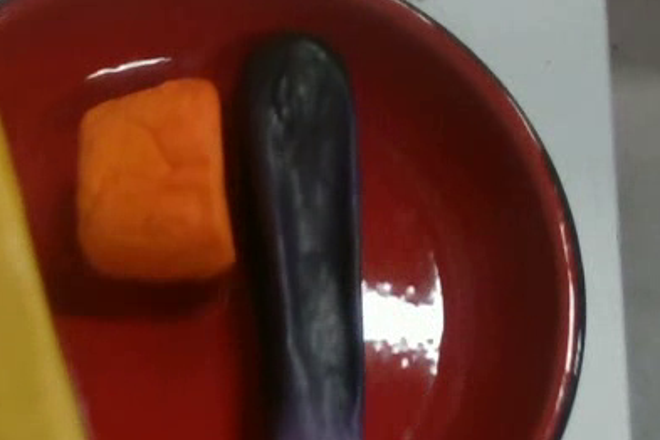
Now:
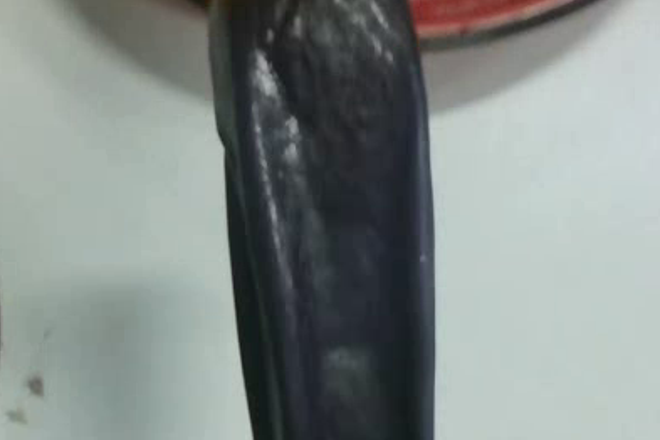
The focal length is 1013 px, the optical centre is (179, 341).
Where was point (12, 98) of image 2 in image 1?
out of view
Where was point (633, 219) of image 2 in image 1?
out of view
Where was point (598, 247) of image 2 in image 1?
out of view
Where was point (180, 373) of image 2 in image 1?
out of view
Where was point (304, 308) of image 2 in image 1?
out of view
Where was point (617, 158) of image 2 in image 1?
out of view
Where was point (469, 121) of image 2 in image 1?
out of view
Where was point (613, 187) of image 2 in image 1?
out of view
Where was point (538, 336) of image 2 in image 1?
out of view
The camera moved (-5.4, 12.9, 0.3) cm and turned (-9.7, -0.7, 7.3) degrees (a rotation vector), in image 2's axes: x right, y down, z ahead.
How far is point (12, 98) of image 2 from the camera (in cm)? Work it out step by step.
In image 1: out of view, so can't triangulate
Depth by eye ≈ 33.9 cm
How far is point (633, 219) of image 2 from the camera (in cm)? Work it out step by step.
In image 1: out of view, so can't triangulate
Depth by eye ≈ 33.2 cm
